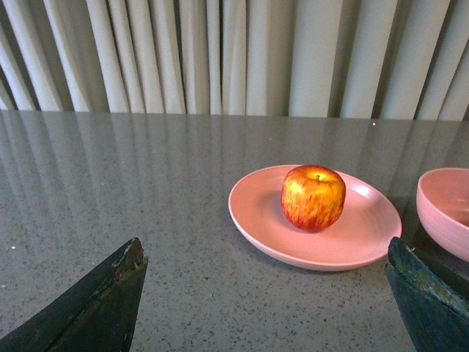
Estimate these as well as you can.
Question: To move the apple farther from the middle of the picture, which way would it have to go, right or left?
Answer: right

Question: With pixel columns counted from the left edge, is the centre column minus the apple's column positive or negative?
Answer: negative

